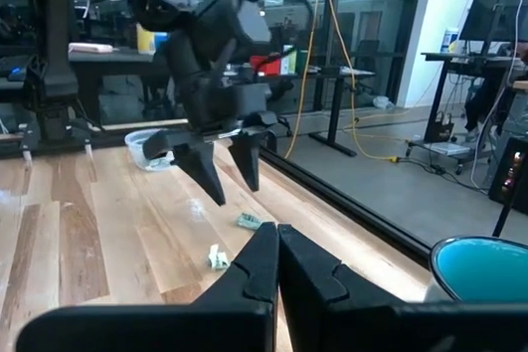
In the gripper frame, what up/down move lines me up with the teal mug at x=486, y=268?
Down: 87 millimeters.
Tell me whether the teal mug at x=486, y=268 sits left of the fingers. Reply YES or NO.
NO.
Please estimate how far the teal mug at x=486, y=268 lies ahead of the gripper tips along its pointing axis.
Roughly 99 millimeters.
